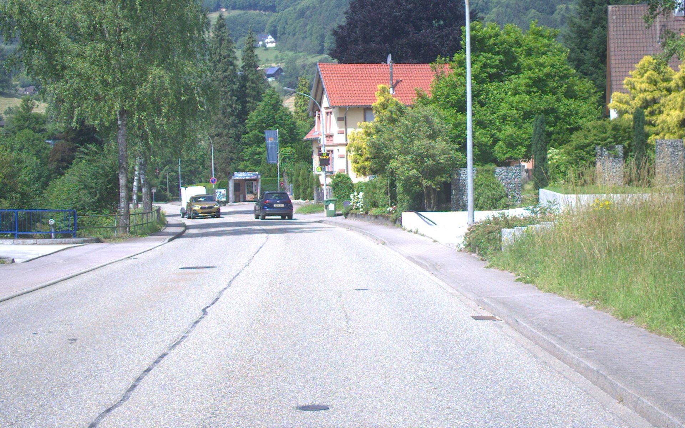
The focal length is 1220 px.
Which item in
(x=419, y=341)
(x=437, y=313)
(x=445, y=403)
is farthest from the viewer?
(x=437, y=313)

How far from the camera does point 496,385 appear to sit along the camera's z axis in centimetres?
981

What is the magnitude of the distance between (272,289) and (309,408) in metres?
10.7

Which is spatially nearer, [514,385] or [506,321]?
[514,385]

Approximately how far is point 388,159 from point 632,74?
29.6 metres

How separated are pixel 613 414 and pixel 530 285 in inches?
416

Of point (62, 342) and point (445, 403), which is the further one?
point (62, 342)

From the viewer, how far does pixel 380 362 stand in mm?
11016

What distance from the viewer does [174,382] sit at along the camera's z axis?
9.98m

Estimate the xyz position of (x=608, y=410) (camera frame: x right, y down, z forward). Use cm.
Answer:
(191, 142, 868)

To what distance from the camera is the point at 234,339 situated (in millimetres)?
12858

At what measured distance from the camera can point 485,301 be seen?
1684cm

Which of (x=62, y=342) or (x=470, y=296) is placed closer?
(x=62, y=342)

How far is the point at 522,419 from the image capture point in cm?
831

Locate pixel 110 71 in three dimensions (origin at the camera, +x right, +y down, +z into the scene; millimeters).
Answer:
(-7978, -4744, 42405)

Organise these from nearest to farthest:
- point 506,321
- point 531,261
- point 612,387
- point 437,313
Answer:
1. point 612,387
2. point 506,321
3. point 437,313
4. point 531,261

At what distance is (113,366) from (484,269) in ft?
42.3

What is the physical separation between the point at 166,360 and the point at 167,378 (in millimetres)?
1229

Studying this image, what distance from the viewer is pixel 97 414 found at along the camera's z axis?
8.51 metres

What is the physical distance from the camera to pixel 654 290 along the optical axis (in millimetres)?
13580

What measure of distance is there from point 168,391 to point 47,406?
965mm

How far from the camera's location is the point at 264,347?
12.1 metres

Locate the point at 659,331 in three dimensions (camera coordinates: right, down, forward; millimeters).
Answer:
(3125, 1186, 11957)
